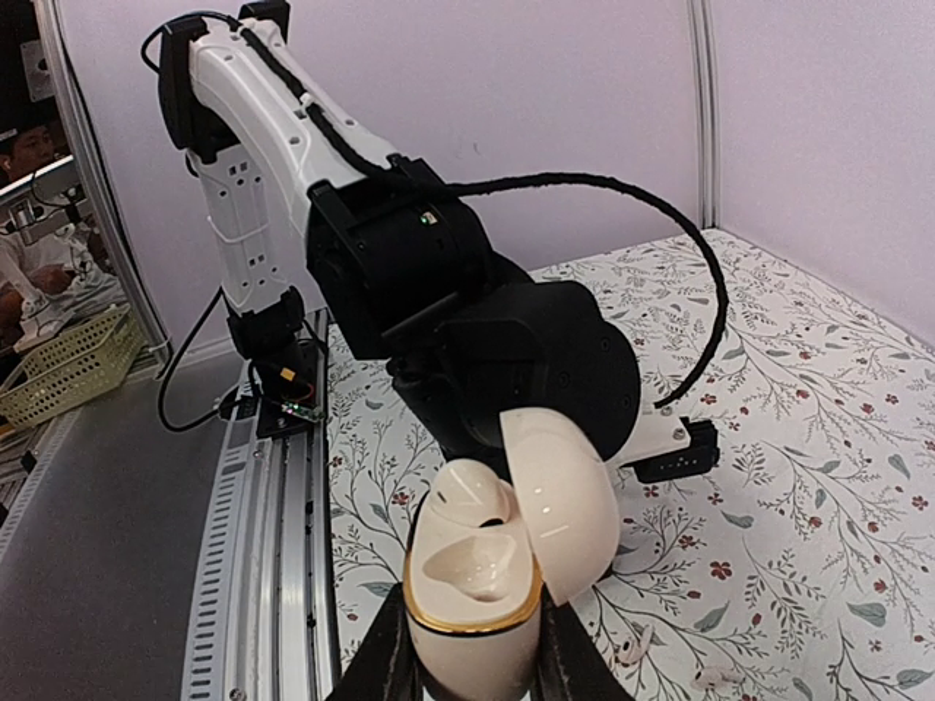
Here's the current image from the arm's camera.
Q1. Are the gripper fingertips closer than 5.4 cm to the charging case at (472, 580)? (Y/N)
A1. Y

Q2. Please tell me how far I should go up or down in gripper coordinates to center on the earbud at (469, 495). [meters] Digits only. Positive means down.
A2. -0.026

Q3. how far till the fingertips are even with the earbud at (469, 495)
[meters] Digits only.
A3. 0.005

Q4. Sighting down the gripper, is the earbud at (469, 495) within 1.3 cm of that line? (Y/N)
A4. N

